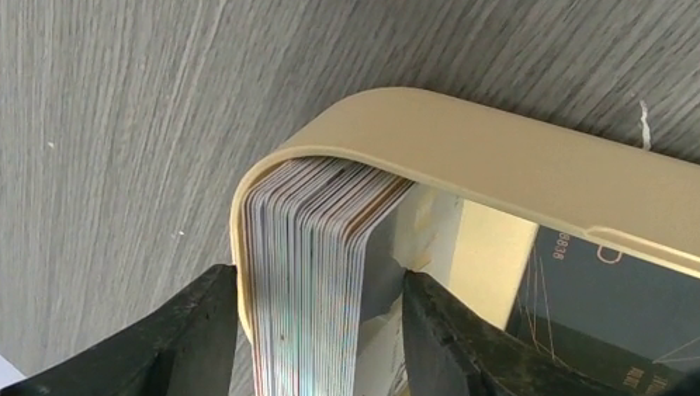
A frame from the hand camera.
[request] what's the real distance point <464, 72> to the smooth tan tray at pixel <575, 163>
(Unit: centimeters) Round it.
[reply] approximately 4cm
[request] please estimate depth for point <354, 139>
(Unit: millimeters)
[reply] approximately 134mm
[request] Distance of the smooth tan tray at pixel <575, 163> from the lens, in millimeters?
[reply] approximately 131mm
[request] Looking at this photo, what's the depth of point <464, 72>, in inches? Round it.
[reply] approximately 6in
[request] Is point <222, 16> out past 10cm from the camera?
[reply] yes
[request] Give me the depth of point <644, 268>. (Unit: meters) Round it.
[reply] approximately 0.15m
